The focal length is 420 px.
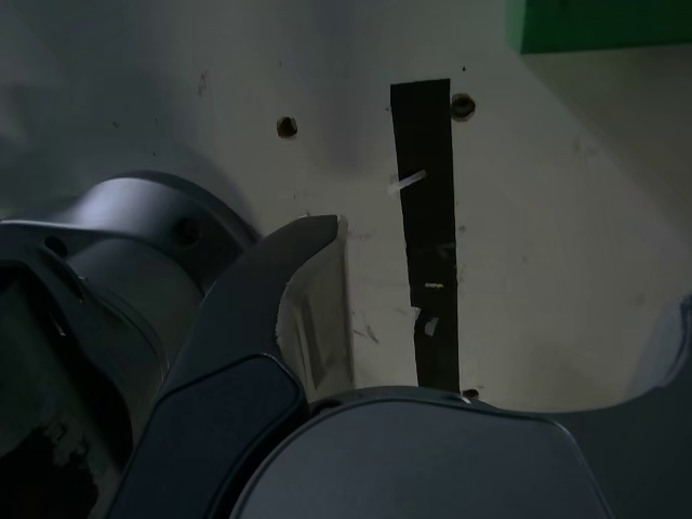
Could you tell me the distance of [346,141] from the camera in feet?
0.53

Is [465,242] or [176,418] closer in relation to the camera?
[176,418]

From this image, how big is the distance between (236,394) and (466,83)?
0.12 meters

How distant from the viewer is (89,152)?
0.626 ft

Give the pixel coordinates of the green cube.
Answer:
(600, 24)

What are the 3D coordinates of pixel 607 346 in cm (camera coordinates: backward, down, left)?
(-17.8, 3.7, -11.2)

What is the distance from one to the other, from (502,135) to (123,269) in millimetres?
150

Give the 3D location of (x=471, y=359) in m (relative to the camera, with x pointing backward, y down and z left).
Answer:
(-0.198, 0.047, -0.061)

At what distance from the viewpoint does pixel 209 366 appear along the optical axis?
0.07m

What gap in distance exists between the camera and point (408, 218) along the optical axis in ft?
0.56

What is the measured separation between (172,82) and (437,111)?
10.3 centimetres

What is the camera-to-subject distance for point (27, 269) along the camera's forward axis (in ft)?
0.39

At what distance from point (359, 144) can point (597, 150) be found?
0.08 meters

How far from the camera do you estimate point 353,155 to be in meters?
0.16

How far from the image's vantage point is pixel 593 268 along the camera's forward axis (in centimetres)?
16.2

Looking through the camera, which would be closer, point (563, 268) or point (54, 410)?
point (54, 410)

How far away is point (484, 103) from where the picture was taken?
0.14 metres
